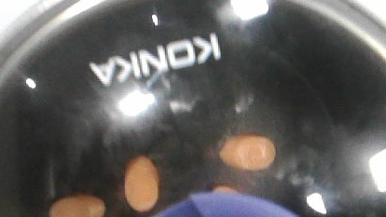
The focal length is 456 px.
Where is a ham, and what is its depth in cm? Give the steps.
Pixel: (249, 152)
Endpoints: (220, 152), (275, 152)
Size in pixels = 275 - 220 = 55 px
Physical size: about 2.7 cm
Distance = focal length * physical size / size in pixels = 456 * 2.7 / 55 = 22.4 cm
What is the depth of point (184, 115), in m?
0.212
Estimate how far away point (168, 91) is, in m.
0.163
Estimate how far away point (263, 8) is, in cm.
13.3
